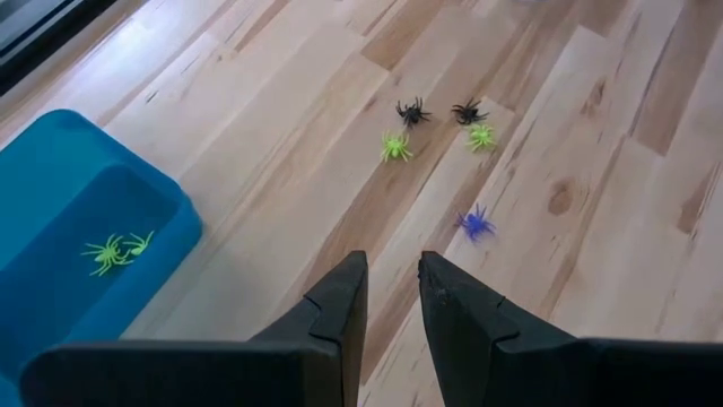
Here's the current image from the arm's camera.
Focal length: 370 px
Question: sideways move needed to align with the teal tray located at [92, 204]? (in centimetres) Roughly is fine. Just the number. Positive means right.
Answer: -24

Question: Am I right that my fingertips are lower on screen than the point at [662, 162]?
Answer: yes

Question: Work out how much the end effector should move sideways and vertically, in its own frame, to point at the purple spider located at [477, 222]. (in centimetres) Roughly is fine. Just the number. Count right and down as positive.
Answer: +9, +7

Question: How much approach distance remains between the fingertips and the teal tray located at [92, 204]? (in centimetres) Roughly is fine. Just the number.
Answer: 19

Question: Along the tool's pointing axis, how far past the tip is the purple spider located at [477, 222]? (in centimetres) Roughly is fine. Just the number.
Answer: 20

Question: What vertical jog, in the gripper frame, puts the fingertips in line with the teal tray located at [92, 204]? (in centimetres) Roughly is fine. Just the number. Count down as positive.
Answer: +5

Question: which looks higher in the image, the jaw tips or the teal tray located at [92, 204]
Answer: the teal tray located at [92, 204]

